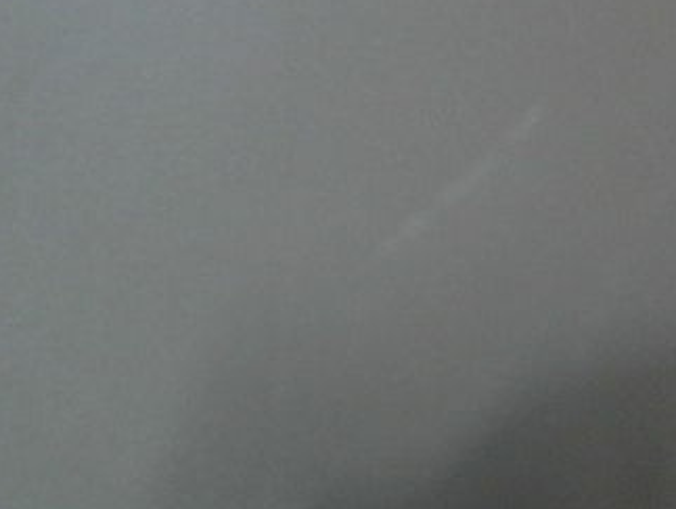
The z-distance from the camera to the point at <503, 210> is 23.2 centimeters.
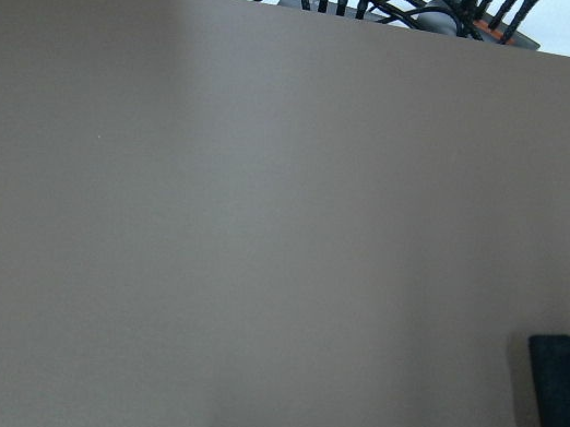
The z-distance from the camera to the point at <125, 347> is 23.5 centimeters.
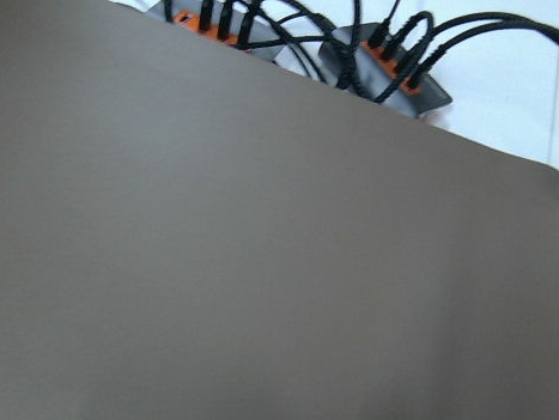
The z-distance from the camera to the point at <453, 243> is 29.2 centimeters.
